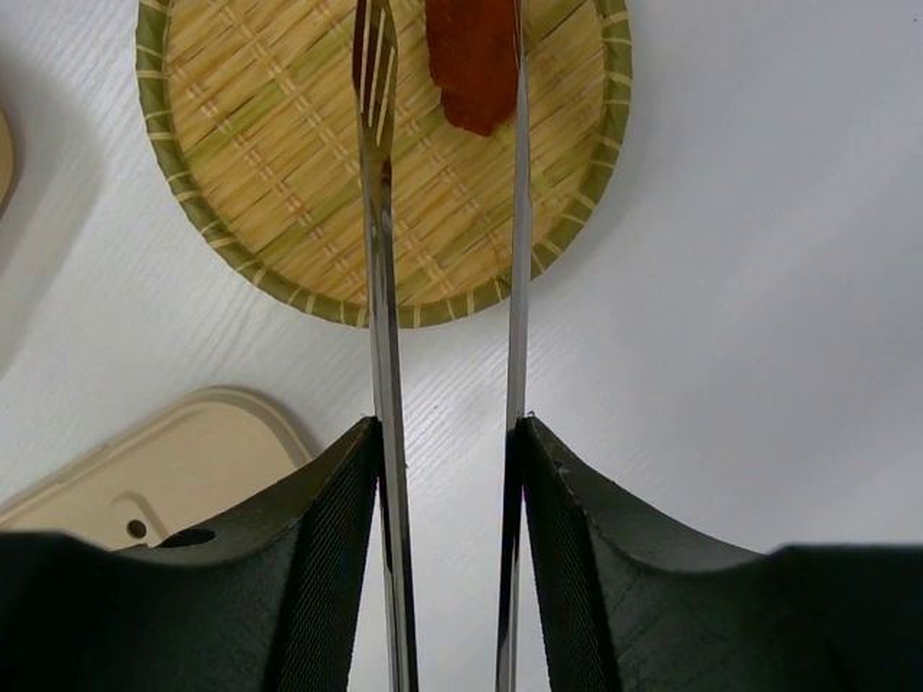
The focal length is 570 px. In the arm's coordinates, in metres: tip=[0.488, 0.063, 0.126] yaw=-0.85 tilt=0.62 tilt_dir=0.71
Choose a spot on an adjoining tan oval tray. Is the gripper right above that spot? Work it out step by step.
Adjoining tan oval tray: at (245, 85)
Spot straight below the gripper: (447, 337)
Gap right in the picture ≈ -0.077 m
Gap up in the picture ≈ 0.099 m
Picture right, in the arm's axes = (cos(yaw), sin(yaw)) = (cos(-0.85), sin(-0.85)) = (0.660, -0.751)
Picture up, in the arm's axes = (-sin(yaw), cos(yaw)) = (0.751, 0.660)
Move = gap right * picture right + gap up * picture up = -0.077 * (0.660, -0.751) + 0.099 * (0.751, 0.660) = (0.024, 0.123) m
Target = tip + move = (0.488, 0.063) + (0.024, 0.123) = (0.512, 0.186) m
Distance to move = sqrt(0.024^2 + 0.123^2) = 0.125 m
Lined up (within 0.02 m)? 0.125 >= 0.02, so no
